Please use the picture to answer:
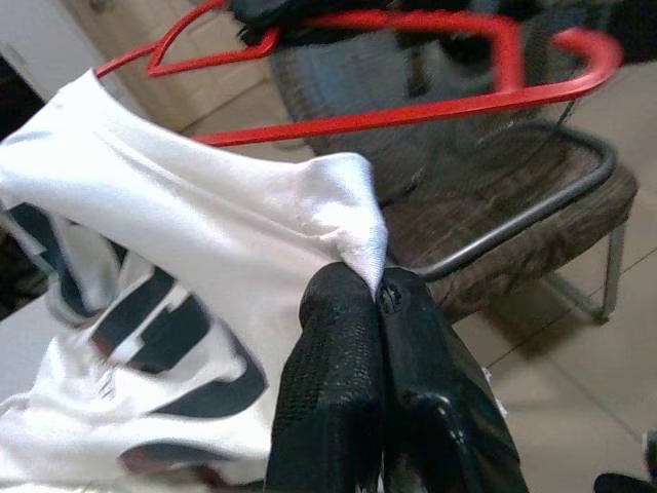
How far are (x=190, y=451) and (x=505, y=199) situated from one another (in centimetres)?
66.1

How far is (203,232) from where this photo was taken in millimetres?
122

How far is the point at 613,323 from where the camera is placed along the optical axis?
882 millimetres

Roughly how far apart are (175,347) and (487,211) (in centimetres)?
61.7

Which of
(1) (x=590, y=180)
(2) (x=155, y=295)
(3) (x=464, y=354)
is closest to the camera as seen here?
(3) (x=464, y=354)

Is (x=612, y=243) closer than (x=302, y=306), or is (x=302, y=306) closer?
(x=302, y=306)

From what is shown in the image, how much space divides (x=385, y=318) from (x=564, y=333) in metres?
0.994

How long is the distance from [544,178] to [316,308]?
74.3 cm

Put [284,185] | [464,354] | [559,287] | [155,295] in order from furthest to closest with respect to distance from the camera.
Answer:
[559,287], [155,295], [284,185], [464,354]

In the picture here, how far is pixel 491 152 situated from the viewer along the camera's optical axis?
76.2 cm

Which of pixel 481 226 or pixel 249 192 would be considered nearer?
pixel 249 192

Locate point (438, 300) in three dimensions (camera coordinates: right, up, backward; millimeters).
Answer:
(171, -82, -635)

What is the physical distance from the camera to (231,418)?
0.166 m

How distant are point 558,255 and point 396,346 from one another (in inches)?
28.18

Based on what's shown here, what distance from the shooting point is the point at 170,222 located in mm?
127

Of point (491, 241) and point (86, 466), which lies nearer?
point (86, 466)

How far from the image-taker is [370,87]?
1.723 feet

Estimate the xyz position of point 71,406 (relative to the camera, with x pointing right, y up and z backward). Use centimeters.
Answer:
(-13.2, -8.2, -21.2)

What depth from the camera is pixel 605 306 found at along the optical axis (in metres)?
0.864

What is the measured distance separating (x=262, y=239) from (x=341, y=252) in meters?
0.032

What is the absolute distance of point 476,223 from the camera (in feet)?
2.255

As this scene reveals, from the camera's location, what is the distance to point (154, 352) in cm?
20.5

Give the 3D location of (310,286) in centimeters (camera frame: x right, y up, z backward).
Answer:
(-0.3, -0.8, -8.3)
